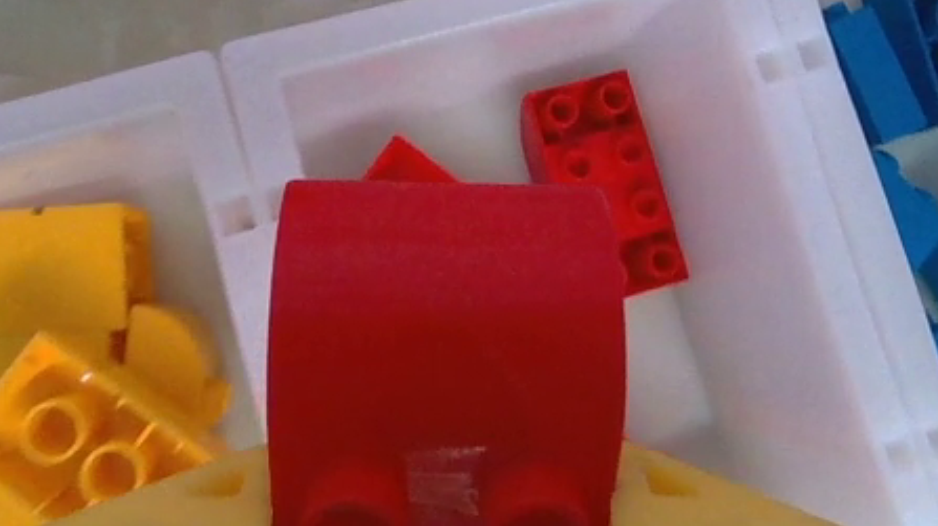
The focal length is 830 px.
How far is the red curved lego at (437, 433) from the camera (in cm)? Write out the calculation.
Physical span ≈ 3.1 cm
Edge pixels: (269, 433), (620, 433)
Apparent span = 620 - 269 = 351 px
Depth = focal length × physical span / apparent span = 830 × 3.1 / 351 = 7.3 cm
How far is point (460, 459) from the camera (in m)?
0.073
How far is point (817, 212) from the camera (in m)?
0.181
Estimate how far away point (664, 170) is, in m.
0.240
